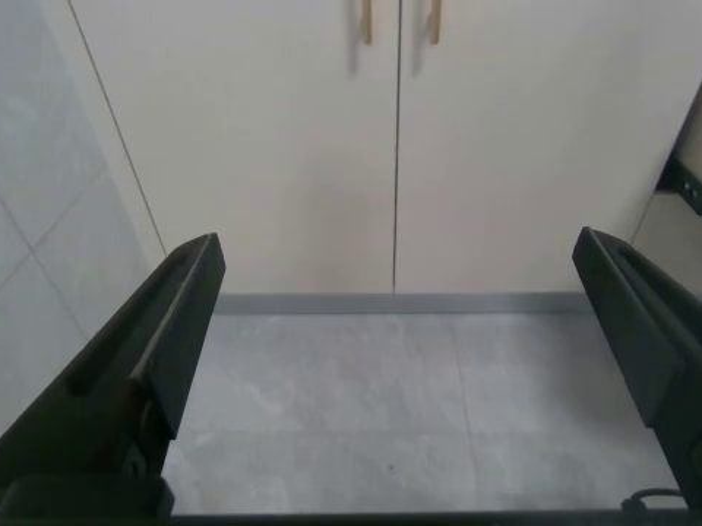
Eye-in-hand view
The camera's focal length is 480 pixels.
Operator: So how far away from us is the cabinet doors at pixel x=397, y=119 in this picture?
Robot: Measured from the camera, the cabinet doors at pixel x=397, y=119 is 68.5 centimeters away.
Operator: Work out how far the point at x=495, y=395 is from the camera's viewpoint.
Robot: Looking through the camera, the point at x=495, y=395 is about 86.9 centimeters away.
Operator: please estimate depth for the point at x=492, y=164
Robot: Measured from the camera, the point at x=492, y=164 is 72.9 centimeters away.
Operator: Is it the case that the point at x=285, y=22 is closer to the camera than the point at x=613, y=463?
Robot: yes
